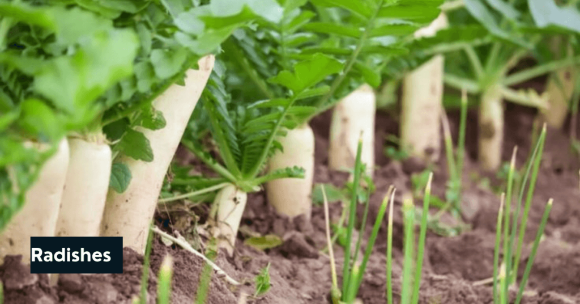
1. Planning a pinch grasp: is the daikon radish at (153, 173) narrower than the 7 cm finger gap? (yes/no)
yes
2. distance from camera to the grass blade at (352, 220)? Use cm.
Estimated at 160.4 cm.
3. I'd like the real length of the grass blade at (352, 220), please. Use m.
0.203 m end to end.
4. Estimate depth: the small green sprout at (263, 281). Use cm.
Roughly 156.9 cm.
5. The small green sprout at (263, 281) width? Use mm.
It measures about 21 mm.
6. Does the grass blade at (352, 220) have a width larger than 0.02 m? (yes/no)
no
